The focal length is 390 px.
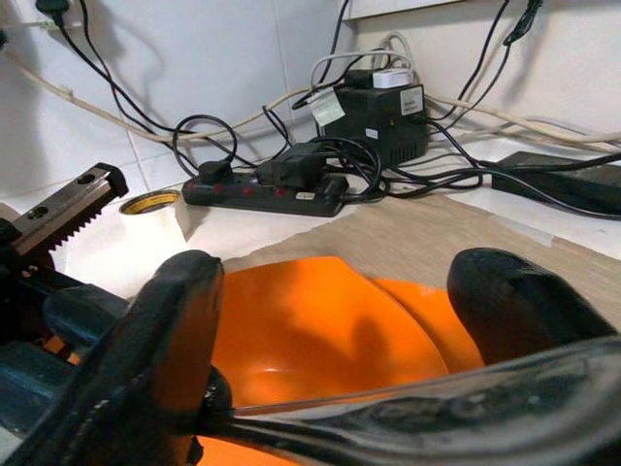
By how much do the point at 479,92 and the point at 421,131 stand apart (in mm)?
93

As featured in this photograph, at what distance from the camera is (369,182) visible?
0.50m

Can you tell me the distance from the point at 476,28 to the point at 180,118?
1.500ft

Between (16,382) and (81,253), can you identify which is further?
(81,253)

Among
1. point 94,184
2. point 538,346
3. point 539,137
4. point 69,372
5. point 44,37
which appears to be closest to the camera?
point 538,346

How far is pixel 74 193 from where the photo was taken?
13.7cm

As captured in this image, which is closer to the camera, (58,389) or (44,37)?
(58,389)

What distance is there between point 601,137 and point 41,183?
28.58 inches

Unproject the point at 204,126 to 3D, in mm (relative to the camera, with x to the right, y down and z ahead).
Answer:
(-173, -172, 658)

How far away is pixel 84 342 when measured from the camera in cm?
10.1

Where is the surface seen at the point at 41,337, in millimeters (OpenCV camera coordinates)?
(-88, 36, 129)

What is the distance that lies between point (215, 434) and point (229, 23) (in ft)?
2.19

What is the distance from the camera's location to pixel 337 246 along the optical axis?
405mm

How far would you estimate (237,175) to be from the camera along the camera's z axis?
569 millimetres

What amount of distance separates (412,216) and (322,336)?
0.23 m

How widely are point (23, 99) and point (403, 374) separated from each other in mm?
616

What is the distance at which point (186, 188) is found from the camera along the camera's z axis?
0.57 metres

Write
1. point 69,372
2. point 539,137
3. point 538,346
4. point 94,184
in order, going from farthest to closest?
1. point 539,137
2. point 94,184
3. point 69,372
4. point 538,346

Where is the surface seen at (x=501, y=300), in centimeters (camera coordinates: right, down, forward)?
(4.1, 1.5, 8.2)

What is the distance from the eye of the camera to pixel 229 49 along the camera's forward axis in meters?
0.64

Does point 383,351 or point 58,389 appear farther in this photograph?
point 383,351

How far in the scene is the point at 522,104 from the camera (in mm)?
470

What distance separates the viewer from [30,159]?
1.876 feet
